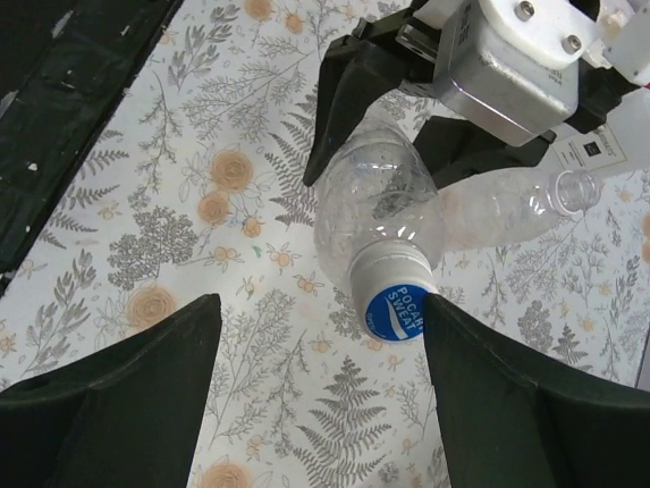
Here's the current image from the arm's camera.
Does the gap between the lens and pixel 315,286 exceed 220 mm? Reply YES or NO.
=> YES
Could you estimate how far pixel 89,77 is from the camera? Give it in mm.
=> 393
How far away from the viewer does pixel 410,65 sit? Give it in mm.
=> 197
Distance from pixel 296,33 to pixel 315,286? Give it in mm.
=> 264
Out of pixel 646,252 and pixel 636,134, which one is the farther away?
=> pixel 646,252
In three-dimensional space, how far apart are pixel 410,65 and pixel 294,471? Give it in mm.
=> 375
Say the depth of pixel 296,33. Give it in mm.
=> 465
